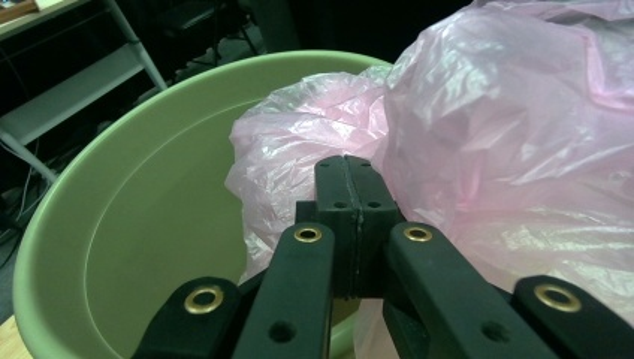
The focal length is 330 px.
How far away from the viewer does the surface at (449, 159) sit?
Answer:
About 10.8 centimeters.
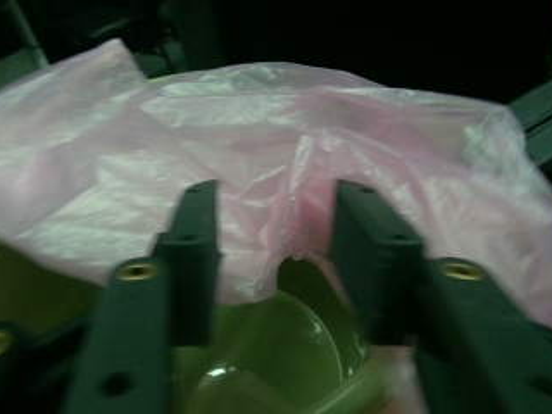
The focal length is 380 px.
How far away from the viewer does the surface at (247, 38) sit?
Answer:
About 128.5 centimeters.
